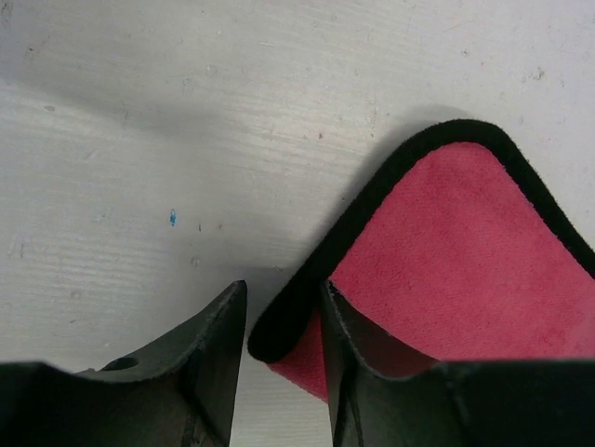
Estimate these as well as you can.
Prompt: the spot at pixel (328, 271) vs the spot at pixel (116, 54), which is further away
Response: The spot at pixel (328, 271) is the more distant one.

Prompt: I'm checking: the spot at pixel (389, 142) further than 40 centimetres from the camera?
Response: no

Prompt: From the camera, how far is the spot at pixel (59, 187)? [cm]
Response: The depth is 12.5 centimetres.

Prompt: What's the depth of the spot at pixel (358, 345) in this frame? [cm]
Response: Estimated at 8.3 centimetres.

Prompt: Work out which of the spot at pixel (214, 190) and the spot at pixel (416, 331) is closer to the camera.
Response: It looks like the spot at pixel (214, 190) is nearer.

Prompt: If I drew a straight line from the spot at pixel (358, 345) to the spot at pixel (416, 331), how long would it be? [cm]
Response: It comes to 10.3 centimetres.

